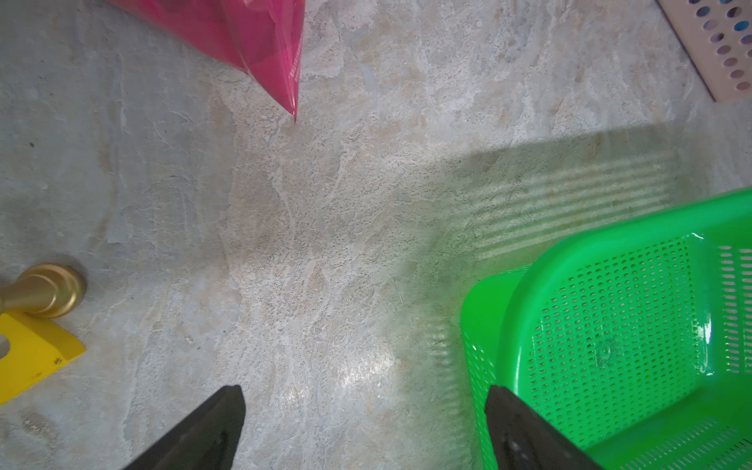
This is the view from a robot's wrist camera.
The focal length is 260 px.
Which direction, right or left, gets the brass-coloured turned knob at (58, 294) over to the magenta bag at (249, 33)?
right
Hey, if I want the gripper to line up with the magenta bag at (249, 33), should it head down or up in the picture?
up
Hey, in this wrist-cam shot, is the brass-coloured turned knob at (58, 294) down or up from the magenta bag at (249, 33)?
down
